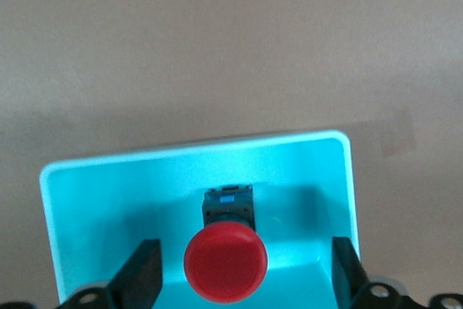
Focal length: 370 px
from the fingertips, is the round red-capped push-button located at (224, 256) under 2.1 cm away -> yes
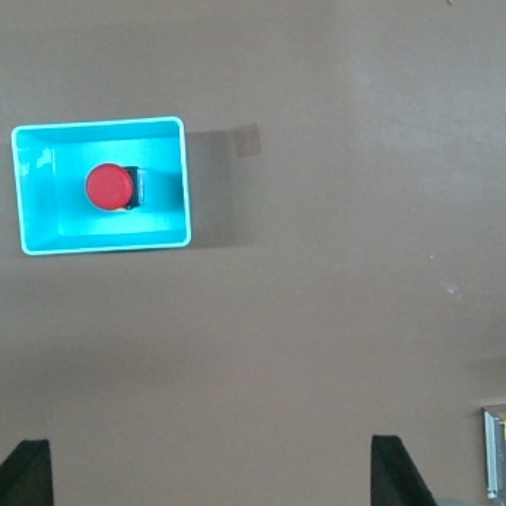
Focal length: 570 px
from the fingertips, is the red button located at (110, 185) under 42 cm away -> yes
